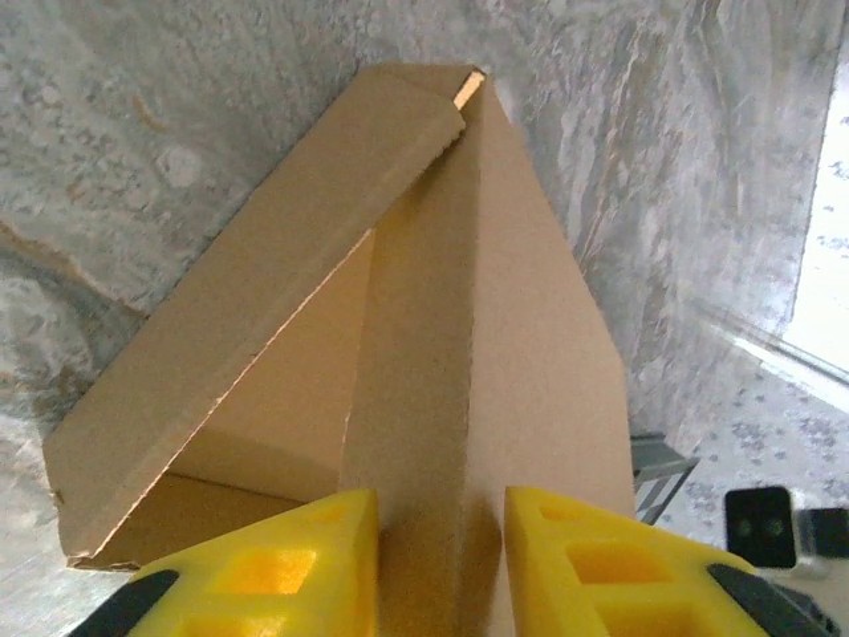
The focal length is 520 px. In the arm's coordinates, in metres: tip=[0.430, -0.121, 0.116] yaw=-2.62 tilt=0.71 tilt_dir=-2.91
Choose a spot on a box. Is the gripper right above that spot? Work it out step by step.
Box: pixel (388, 328)
Where the gripper would land: (438, 515)
Error right in the image ≈ 0.015 m (measured parallel to the ground, though from here the point appears left of the landing spot)
Error up in the image ≈ 0.013 m
Image right, in the arm's axes = (cos(yaw), sin(yaw)) = (cos(-2.62), sin(-2.62)) = (-0.867, -0.498)
Image up, in the arm's axes = (-sin(yaw), cos(yaw)) = (0.498, -0.867)
Move = error right · image right + error up · image up = 0.015 · (-0.867, -0.498) + 0.013 · (0.498, -0.867) = (-0.007, -0.019) m
Target = tip + move = (0.430, -0.121) + (-0.007, -0.019) = (0.423, -0.140) m
Distance to move = √((-0.007)² + (-0.019)²) = 0.02025 m
Lined up (within 0.02 m)? 0.02025 ≥ 0.02, so no
